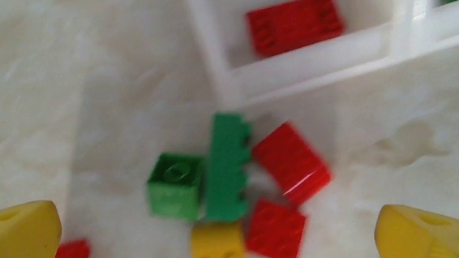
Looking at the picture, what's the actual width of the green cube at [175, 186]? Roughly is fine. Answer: 3 cm.
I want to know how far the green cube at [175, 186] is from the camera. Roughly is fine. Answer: 20 cm.
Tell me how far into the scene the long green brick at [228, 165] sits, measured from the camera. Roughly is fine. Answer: 19 cm.
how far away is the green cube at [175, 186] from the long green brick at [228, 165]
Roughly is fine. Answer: 4 cm.
